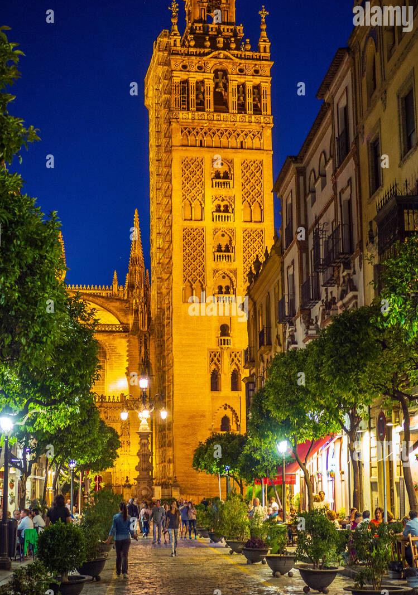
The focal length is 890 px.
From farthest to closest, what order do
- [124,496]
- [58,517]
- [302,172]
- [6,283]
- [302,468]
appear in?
[124,496], [302,172], [302,468], [58,517], [6,283]

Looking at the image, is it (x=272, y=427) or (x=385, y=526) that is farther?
(x=272, y=427)

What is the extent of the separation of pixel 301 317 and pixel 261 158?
3963 cm

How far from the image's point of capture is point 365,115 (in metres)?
30.3

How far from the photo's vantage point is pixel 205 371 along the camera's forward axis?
72137mm

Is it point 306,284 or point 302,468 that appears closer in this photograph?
point 302,468

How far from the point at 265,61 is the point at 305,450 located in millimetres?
48733

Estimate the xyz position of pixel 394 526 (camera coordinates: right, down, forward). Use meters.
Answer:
(3.34, 4.12, 15.89)

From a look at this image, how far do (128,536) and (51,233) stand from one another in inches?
307

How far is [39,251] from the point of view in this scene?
1386cm

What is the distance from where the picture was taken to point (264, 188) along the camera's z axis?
76445 mm

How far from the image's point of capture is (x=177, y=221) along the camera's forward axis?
73.7 metres

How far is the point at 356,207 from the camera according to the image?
3052 centimetres

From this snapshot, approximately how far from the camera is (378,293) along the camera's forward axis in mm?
27129

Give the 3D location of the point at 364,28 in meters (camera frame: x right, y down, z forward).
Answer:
(5.25, -9.11, 30.50)

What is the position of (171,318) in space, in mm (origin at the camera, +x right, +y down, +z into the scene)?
(-3048, 1733, 72775)

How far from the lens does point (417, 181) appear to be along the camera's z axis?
24.1 m

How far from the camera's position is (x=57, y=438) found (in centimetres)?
3777

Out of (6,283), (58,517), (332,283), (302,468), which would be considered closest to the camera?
(6,283)

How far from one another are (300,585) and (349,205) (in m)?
17.9

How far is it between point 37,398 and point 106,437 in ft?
104

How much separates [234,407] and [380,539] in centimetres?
6010

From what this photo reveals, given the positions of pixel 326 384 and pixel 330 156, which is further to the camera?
pixel 330 156
